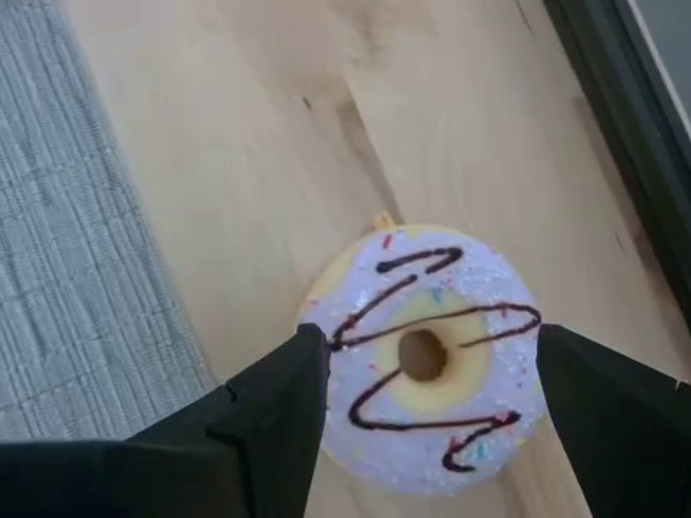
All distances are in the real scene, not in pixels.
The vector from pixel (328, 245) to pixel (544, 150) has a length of 3.7 inches.
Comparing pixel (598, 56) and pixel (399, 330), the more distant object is pixel (598, 56).
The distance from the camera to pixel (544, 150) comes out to 7.0 inches.
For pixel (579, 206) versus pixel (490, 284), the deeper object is pixel (579, 206).
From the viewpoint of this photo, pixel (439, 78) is 7.0 inches away.
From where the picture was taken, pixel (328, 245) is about 6.4 inches away.
